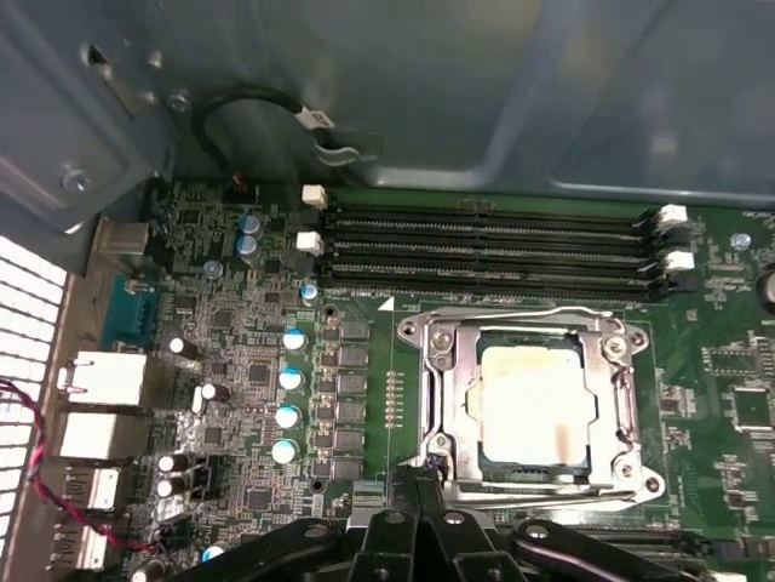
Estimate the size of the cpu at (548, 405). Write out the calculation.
Physical size: about 4.8 cm
Endpoints: (469, 405), (595, 405)
Size in the image = 595 - 469 = 126 px
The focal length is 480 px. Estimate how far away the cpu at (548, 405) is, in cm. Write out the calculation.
Depth = focal length * physical size / size in the image = 480 * 4.8 / 126 = 18.3 cm
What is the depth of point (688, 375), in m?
0.195
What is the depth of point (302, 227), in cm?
20.5
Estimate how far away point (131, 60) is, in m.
0.137
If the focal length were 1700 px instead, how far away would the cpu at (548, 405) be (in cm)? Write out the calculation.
Depth = focal length * physical size / size in the image = 1700 * 4.8 / 126 = 64.8 cm
